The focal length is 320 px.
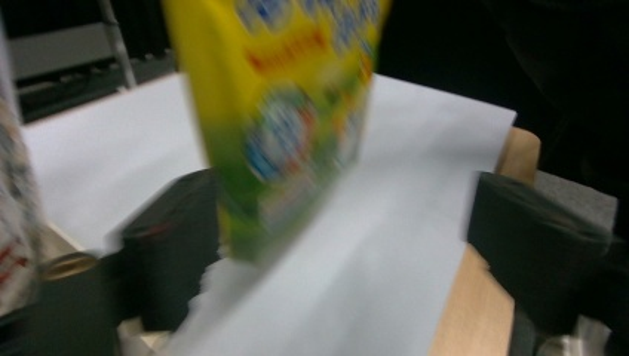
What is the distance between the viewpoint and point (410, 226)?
0.299 metres

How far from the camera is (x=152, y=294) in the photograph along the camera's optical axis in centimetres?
6.3

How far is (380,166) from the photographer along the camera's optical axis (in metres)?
0.368

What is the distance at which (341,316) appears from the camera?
229 mm

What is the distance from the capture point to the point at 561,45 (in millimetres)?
293

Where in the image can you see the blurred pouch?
(290, 126)

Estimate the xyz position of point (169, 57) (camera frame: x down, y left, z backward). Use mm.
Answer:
(-871, 1041, -2299)

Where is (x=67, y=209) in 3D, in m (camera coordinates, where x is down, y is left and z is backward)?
(0.029, 0.226, -0.292)

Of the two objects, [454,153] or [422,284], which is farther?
[454,153]

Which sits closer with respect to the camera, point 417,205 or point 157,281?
point 157,281

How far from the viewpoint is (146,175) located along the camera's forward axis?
0.335 m

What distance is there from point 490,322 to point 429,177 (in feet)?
0.513

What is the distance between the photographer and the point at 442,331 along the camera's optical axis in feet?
0.791

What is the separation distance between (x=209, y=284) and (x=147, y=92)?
361 millimetres

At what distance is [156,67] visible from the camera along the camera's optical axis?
2.145m

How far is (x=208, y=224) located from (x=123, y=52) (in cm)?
188.5

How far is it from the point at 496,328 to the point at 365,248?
11.5 cm

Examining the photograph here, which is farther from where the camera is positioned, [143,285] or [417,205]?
[417,205]
